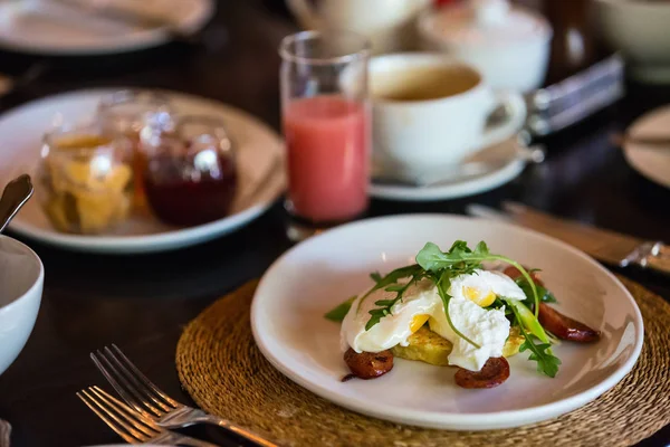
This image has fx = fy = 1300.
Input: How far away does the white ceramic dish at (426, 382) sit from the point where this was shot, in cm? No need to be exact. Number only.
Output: 75
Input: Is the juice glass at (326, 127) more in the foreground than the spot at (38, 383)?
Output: Nope.
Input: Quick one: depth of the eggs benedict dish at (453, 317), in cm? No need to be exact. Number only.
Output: 75
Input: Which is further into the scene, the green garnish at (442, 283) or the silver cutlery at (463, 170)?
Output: silver cutlery
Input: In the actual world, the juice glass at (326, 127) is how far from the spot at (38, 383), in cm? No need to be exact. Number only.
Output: 29
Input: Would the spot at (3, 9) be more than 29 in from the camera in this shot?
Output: Yep.
